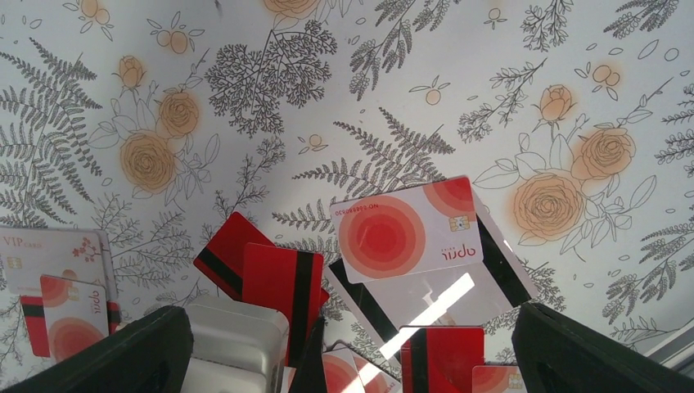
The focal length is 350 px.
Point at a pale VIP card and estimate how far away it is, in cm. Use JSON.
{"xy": [408, 231], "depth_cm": 21.7}
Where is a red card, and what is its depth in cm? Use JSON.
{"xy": [442, 352], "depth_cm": 23.1}
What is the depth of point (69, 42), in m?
0.222
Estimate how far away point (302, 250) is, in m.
0.231
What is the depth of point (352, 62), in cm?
20.1
